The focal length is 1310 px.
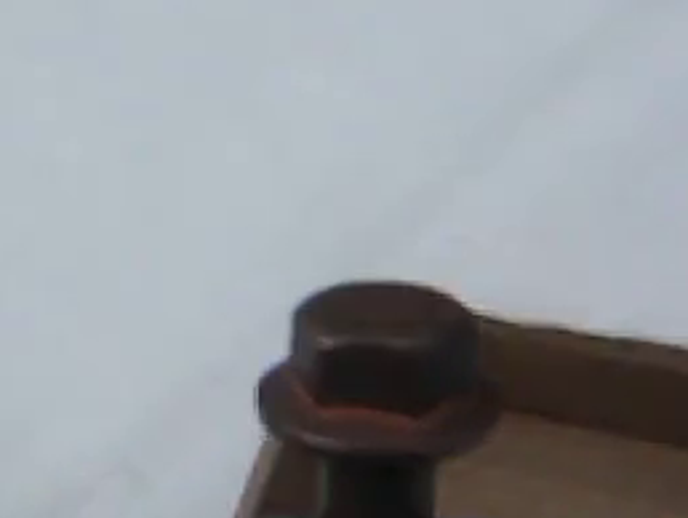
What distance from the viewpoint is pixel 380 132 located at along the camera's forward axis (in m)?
0.362

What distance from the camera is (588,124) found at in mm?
341

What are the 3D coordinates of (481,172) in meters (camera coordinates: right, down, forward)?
(0.037, -0.023, 0.346)

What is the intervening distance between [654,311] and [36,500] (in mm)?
171

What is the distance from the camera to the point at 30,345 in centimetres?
37.4

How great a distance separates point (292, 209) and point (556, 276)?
7.8 cm

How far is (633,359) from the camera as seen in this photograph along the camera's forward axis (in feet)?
0.960

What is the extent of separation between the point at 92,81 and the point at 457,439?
32.2 centimetres

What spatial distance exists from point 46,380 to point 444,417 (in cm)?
28.2

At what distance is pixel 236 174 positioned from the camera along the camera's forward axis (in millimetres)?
373

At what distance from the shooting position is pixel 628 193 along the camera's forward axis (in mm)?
329

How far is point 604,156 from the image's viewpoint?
335mm

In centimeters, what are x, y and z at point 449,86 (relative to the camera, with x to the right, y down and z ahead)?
(2.9, -4.7, 36.0)

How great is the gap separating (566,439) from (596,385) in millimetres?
17

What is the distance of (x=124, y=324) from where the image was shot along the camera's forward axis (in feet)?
1.202

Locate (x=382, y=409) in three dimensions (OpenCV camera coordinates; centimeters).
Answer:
(0.3, 1.2, 10.3)

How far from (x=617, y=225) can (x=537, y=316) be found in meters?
0.031

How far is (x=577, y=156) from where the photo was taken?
33.8 centimetres
